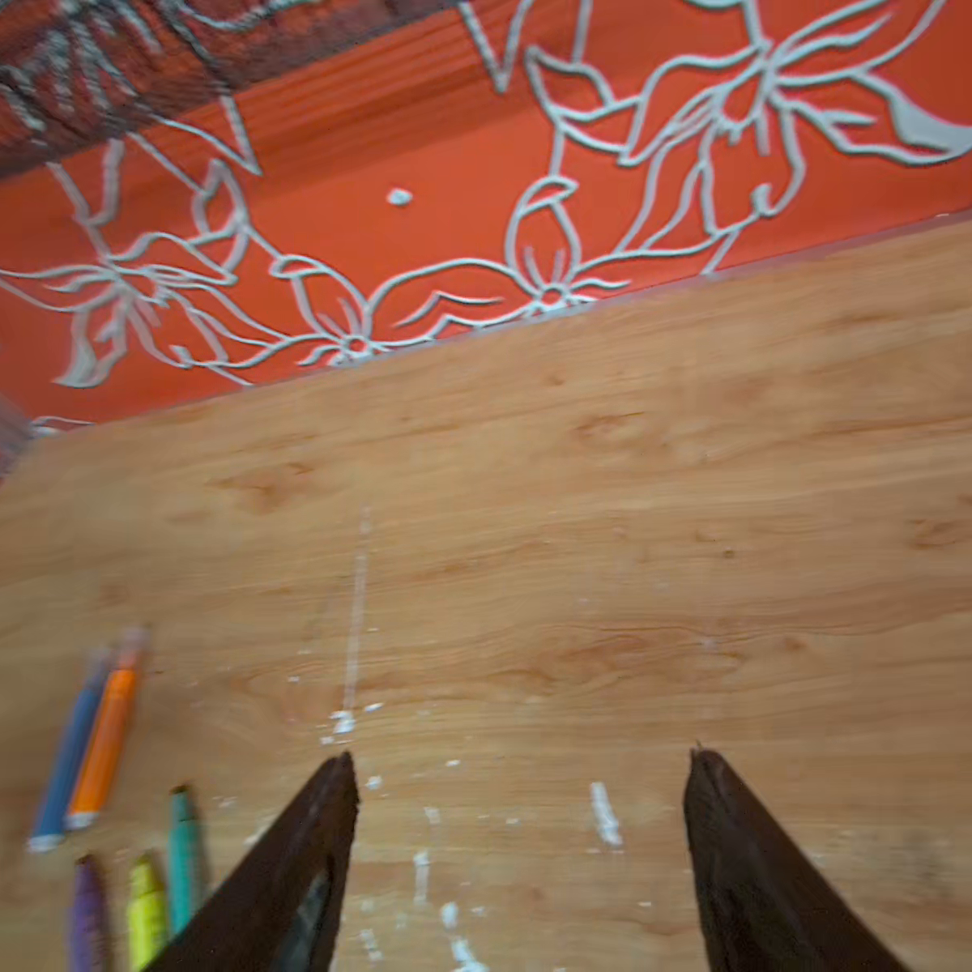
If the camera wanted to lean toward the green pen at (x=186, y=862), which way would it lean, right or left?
left
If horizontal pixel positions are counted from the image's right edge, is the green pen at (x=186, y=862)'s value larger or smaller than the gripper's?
larger
